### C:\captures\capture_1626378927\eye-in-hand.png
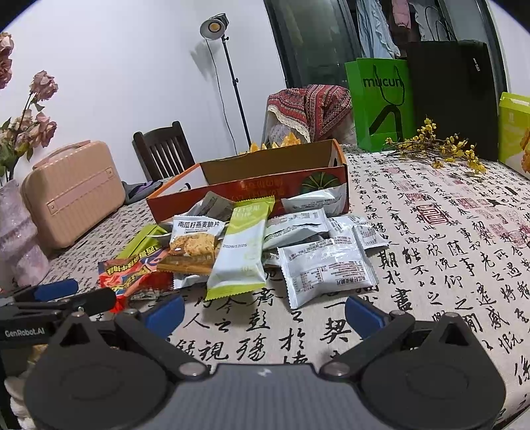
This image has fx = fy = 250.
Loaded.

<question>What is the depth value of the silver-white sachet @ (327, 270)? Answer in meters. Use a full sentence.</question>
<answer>The silver-white sachet @ (327, 270) sits 0.205 m from the camera.</answer>
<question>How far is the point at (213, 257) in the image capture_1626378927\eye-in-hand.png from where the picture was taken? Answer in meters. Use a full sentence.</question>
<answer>The distance between the camera and the point at (213, 257) in the image capture_1626378927\eye-in-hand.png comes out to 0.239 m.</answer>
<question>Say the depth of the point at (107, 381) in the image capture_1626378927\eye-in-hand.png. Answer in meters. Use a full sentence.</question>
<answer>The photo places the point at (107, 381) in the image capture_1626378927\eye-in-hand.png at a depth of 0.043 m.</answer>
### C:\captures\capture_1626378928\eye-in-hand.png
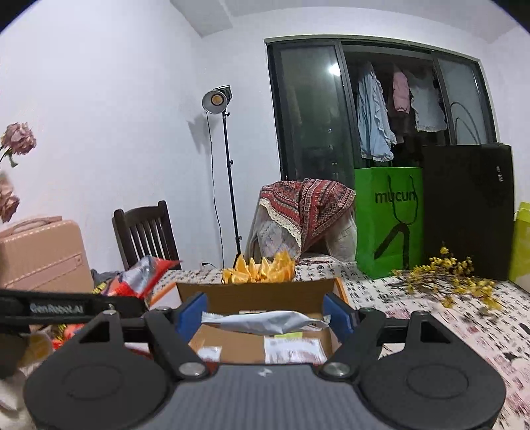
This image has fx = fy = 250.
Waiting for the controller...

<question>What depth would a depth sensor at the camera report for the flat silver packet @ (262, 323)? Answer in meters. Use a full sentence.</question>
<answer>The depth of the flat silver packet @ (262, 323) is 0.128 m.</answer>
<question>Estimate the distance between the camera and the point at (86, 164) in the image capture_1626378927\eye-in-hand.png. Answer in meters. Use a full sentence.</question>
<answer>The photo places the point at (86, 164) in the image capture_1626378927\eye-in-hand.png at a depth of 0.539 m.</answer>
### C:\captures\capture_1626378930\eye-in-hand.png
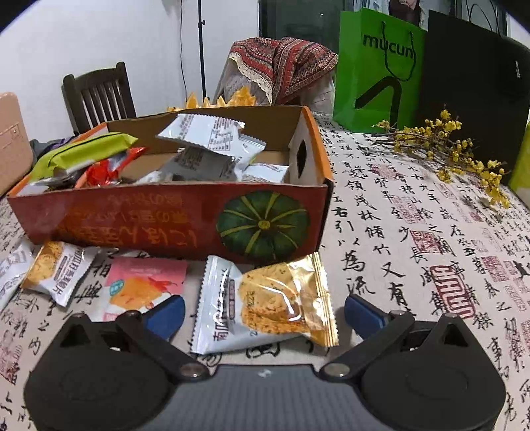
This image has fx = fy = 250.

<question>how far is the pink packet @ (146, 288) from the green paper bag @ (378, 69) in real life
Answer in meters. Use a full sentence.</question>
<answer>The vector from the green paper bag @ (378, 69) to the pink packet @ (146, 288) has a length of 0.505 m.</answer>
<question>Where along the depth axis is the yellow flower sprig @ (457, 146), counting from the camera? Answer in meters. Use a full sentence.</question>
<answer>Seen from the camera, the yellow flower sprig @ (457, 146) lies at a depth of 0.334 m.</answer>
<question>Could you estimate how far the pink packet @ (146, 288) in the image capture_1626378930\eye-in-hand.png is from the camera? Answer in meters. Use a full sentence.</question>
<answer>The pink packet @ (146, 288) in the image capture_1626378930\eye-in-hand.png sits 0.159 m from the camera.</answer>
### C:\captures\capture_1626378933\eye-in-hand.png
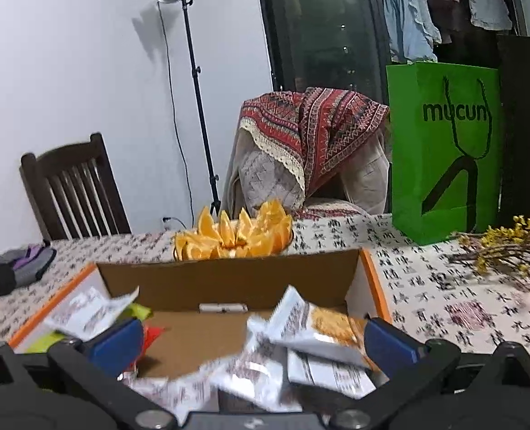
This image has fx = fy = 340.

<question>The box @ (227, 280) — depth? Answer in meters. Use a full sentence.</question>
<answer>Along the camera's viewing axis, the box @ (227, 280) is 0.370 m out.</answer>
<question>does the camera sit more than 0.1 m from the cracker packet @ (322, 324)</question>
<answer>Yep</answer>
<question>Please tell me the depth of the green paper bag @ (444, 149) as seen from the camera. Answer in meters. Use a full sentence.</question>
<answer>Along the camera's viewing axis, the green paper bag @ (444, 149) is 0.430 m out.</answer>
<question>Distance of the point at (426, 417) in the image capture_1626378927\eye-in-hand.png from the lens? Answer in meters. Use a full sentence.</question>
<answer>Measured from the camera, the point at (426, 417) in the image capture_1626378927\eye-in-hand.png is 0.032 m away.</answer>
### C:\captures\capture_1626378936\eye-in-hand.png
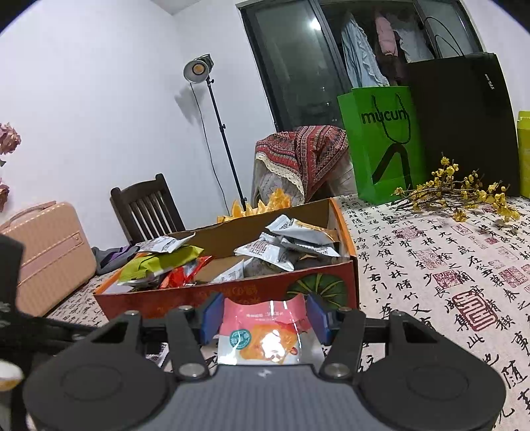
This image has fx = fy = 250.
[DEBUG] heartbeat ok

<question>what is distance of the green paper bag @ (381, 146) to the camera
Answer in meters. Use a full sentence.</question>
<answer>Measured from the camera, the green paper bag @ (381, 146) is 0.475 m away.</answer>
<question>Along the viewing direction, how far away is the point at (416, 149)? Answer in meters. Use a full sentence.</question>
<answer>Looking through the camera, the point at (416, 149) is about 0.476 m away.</answer>
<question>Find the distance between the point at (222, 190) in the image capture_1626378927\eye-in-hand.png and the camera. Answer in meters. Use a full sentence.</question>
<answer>The point at (222, 190) in the image capture_1626378927\eye-in-hand.png lies at roughly 0.351 m from the camera.</answer>
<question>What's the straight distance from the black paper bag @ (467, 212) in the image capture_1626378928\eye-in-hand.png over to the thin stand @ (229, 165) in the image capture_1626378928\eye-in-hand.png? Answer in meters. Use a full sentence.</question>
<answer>A string stretched from the black paper bag @ (467, 212) in the image capture_1626378928\eye-in-hand.png to the thin stand @ (229, 165) in the image capture_1626378928\eye-in-hand.png would measure 1.568 m.</answer>
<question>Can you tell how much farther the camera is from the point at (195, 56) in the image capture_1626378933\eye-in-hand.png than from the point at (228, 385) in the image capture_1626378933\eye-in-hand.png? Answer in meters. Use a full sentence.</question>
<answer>The range offset of the point at (195, 56) in the image capture_1626378933\eye-in-hand.png beyond the point at (228, 385) in the image capture_1626378933\eye-in-hand.png is 1.397 m.</answer>
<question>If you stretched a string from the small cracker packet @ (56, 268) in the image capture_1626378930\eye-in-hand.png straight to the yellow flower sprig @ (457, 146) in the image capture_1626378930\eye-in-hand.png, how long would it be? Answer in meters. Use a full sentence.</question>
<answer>The yellow flower sprig @ (457, 146) in the image capture_1626378930\eye-in-hand.png lies at a distance from the small cracker packet @ (56, 268) in the image capture_1626378930\eye-in-hand.png of about 0.603 m.</answer>
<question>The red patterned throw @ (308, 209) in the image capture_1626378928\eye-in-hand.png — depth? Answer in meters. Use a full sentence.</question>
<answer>Along the camera's viewing axis, the red patterned throw @ (308, 209) in the image capture_1626378928\eye-in-hand.png is 1.141 m out.</answer>
